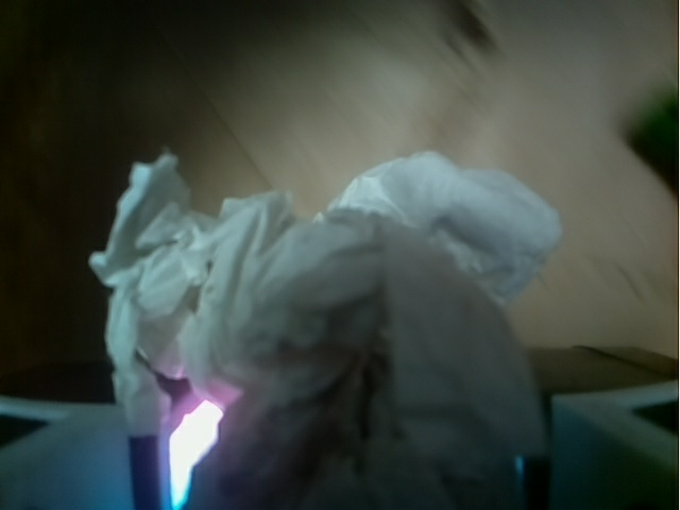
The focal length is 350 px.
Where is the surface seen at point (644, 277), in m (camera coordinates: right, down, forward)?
(0.071, 0.004, 0.071)

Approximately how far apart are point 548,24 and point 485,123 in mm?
27

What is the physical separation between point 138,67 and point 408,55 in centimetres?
7.1

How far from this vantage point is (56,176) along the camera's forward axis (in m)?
0.095

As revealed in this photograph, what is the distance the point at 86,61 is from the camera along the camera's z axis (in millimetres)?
93

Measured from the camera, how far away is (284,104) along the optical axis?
84 mm

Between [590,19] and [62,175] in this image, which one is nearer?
[590,19]

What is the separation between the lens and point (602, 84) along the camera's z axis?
0.230 feet

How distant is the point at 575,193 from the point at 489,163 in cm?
2.0

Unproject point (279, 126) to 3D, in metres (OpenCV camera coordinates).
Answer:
(-0.010, -0.032, 0.084)

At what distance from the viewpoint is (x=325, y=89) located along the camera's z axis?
8.2 cm

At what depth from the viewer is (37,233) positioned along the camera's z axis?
0.097m

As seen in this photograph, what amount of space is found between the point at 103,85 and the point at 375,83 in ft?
0.245

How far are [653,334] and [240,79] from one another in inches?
4.47

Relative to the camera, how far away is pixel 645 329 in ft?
0.233

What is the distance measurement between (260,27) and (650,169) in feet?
0.317

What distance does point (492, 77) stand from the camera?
7.5cm

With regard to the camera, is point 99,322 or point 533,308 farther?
point 99,322

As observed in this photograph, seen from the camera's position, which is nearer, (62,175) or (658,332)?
(658,332)

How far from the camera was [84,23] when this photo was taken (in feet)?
0.305

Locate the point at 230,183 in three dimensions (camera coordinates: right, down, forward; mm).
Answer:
(-23, -19, 86)
